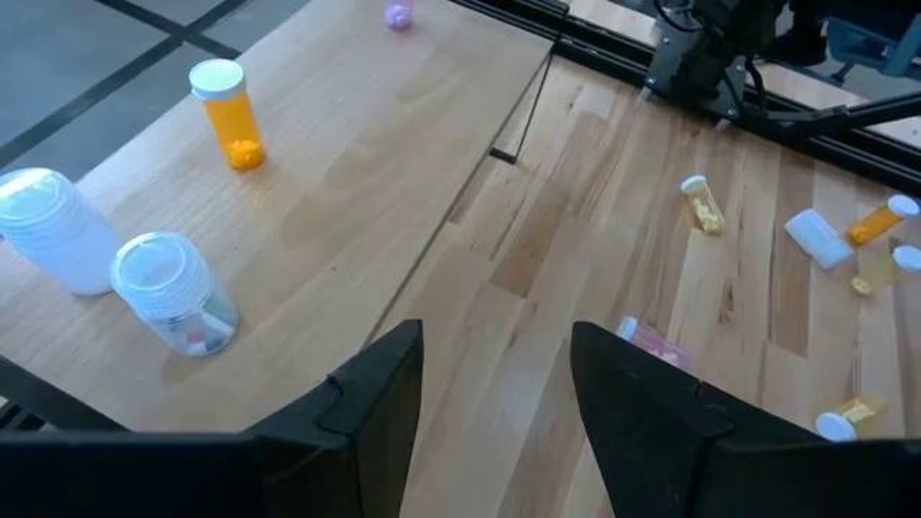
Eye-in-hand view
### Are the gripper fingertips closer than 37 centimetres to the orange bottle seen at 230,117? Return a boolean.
true

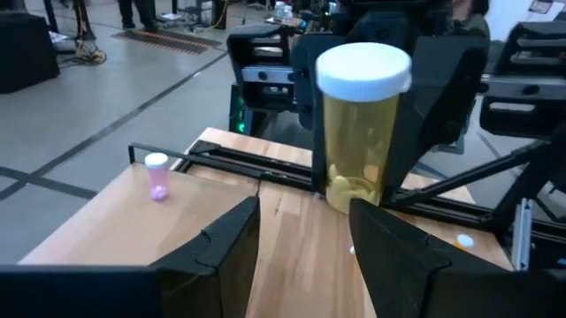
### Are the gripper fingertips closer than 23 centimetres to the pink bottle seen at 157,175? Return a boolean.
false

